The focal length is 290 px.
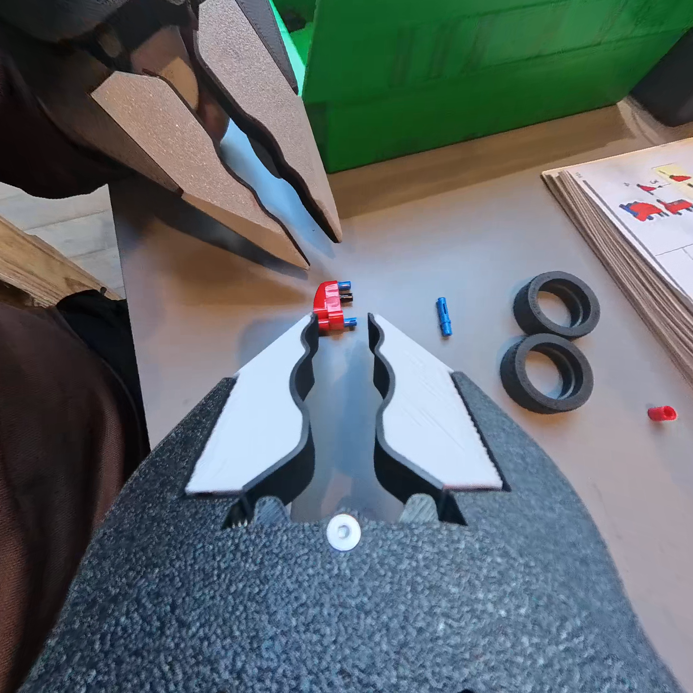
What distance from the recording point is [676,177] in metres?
0.207

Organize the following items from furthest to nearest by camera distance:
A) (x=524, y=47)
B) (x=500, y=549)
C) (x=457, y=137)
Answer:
(x=457, y=137) > (x=524, y=47) > (x=500, y=549)

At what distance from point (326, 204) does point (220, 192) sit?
0.159 feet

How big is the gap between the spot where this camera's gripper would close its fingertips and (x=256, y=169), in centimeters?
14.0

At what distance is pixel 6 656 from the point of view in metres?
0.127

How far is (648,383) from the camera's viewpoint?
16.7cm

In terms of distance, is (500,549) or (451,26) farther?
(451,26)

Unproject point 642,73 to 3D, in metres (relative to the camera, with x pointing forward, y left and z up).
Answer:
(0.225, -0.229, 0.211)

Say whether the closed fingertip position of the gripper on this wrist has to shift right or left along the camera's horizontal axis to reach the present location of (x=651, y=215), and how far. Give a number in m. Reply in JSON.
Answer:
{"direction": "right", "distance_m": 0.194}

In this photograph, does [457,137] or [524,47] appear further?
[457,137]

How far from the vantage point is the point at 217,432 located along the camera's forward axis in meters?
0.075

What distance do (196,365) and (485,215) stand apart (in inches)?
8.28

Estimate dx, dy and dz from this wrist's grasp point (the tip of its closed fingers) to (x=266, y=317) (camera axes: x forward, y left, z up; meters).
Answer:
(0.018, 0.047, 0.003)

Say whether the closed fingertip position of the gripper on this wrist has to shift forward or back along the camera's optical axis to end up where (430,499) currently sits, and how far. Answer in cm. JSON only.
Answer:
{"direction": "back", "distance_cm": 9.3}

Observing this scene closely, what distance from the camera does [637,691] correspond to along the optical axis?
0.037 metres

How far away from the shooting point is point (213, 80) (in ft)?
0.384

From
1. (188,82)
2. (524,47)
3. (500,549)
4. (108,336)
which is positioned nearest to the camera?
(500,549)

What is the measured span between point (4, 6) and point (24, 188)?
175 millimetres

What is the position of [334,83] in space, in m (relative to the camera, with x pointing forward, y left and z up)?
(0.151, 0.006, 0.137)

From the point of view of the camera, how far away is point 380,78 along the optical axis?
0.515ft

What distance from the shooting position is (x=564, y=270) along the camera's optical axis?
191 millimetres

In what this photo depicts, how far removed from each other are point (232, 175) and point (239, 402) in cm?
10.4

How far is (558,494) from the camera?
62mm

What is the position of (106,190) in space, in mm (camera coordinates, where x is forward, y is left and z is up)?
(1046, 863, 561)

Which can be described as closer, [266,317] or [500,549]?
[500,549]

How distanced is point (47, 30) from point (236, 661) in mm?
180

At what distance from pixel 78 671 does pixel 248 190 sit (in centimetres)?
14.7
